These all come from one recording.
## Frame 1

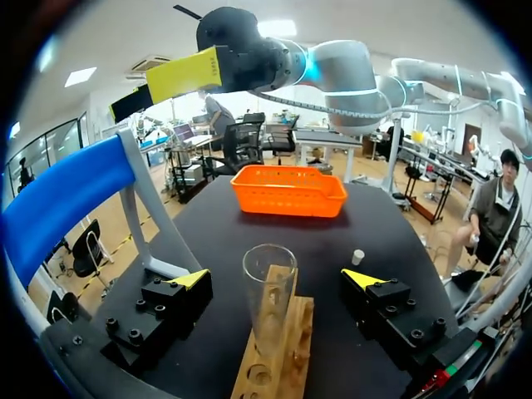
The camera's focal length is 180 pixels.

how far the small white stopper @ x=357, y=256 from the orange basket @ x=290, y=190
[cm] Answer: 21.1
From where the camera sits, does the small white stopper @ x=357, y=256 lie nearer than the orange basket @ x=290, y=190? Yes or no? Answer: Yes
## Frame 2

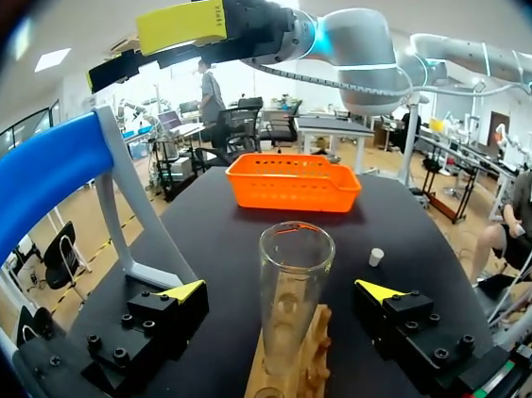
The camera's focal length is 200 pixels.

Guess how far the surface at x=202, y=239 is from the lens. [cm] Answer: 37.3
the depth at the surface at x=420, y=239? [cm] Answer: 33.0
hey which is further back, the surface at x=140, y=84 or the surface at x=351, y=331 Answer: surface at x=140, y=84
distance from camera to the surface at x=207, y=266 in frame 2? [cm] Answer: 31.1
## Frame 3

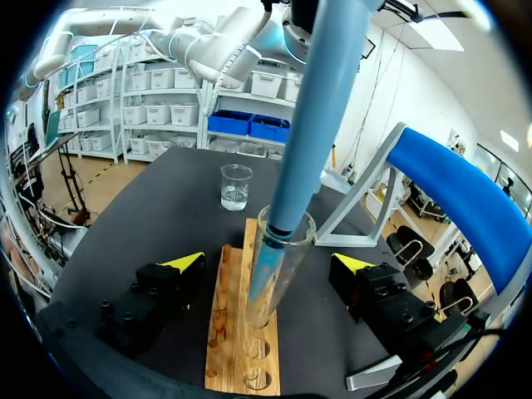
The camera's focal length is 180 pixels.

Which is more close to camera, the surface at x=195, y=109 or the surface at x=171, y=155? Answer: surface at x=171, y=155
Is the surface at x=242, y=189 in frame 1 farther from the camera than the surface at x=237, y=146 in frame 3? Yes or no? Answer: No
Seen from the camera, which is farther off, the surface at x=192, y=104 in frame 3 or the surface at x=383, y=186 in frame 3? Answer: surface at x=383, y=186 in frame 3
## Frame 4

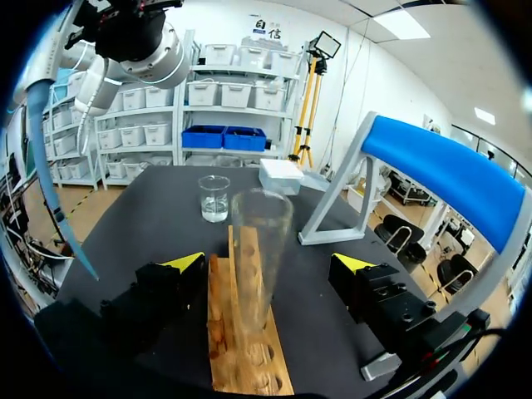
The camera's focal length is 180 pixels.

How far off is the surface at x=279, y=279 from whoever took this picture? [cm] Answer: 25.7
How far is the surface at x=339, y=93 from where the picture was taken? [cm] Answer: 209.6
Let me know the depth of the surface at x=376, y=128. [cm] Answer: 22.6
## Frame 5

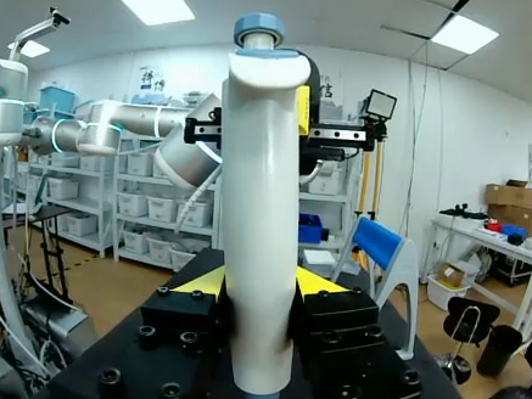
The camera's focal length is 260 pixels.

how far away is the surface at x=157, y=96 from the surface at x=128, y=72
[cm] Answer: 67.2
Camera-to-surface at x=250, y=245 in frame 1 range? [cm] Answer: 37.0
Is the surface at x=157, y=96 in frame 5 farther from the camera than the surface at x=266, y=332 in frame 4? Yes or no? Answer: Yes
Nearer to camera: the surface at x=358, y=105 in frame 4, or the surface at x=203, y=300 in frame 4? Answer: surface at x=203, y=300 in frame 4
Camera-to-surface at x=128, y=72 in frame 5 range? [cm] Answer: 275.2
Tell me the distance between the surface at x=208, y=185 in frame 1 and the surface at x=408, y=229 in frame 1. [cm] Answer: 69.7
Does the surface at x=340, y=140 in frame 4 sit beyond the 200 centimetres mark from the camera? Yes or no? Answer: Yes
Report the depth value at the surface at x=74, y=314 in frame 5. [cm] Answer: 94.1
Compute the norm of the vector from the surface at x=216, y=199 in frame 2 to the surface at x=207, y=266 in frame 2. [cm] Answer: 22.6
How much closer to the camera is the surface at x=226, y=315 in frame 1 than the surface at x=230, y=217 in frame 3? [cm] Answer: 12.7
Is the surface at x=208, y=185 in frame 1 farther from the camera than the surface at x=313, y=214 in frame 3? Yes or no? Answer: Yes
